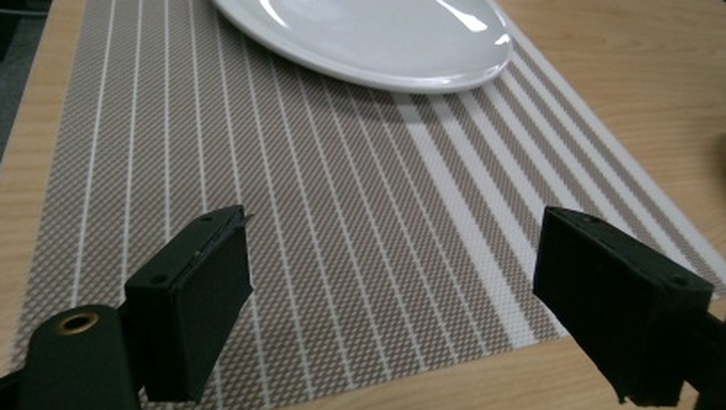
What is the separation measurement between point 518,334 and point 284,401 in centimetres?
8.8

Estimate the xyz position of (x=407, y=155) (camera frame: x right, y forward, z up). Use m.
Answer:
(0.022, 0.190, 0.024)

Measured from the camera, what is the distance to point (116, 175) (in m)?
0.144

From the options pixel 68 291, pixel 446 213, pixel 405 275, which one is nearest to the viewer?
pixel 68 291

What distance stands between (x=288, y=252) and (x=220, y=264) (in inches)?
2.60

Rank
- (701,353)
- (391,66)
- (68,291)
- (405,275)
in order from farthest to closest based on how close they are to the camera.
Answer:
1. (391,66)
2. (405,275)
3. (68,291)
4. (701,353)

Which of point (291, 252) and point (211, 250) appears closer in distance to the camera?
point (211, 250)

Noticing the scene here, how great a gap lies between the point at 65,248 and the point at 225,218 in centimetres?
7.8

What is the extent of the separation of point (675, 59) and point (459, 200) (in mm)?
352

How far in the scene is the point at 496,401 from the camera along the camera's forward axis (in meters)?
0.128

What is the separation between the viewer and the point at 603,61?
329 millimetres

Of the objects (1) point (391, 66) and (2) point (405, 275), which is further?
(1) point (391, 66)

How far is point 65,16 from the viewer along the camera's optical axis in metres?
0.189

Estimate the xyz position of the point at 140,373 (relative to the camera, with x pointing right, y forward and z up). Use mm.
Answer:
(-37, 64, -28)

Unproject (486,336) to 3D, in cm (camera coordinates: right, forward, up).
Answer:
(4.5, 14.2, -4.8)

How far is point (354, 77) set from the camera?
0.612 ft

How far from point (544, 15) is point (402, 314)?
344 mm

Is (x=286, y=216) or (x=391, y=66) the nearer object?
(x=286, y=216)

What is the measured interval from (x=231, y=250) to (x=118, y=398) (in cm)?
3.8

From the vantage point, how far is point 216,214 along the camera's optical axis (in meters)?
0.086

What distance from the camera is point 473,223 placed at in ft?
0.570

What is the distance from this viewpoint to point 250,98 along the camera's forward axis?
186mm

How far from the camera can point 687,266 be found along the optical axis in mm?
194
